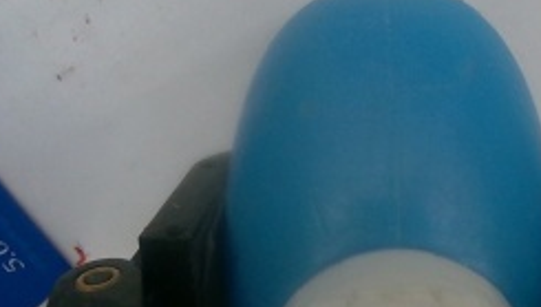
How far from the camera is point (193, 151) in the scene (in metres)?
0.241

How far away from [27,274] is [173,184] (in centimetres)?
8.0

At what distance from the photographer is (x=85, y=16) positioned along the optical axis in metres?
0.234

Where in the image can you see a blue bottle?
(389, 162)

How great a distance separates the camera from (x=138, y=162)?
0.812 ft

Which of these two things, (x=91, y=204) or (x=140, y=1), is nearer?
(x=140, y=1)

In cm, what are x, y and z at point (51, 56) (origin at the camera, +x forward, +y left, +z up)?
(24.1, 10.4, 4.7)

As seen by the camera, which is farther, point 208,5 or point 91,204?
point 91,204

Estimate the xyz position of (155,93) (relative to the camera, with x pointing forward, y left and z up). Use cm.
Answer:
(23.8, 5.4, 2.9)

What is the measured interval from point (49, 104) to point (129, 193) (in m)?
0.057

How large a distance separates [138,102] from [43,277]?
0.098 metres

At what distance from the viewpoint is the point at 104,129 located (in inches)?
9.68

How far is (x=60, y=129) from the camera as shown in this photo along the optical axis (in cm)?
24.9

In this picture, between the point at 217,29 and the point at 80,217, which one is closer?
the point at 217,29

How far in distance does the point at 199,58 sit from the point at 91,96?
2.26 inches

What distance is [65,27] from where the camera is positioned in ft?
0.777

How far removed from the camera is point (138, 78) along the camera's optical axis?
0.778 feet

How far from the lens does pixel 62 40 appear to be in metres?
0.239
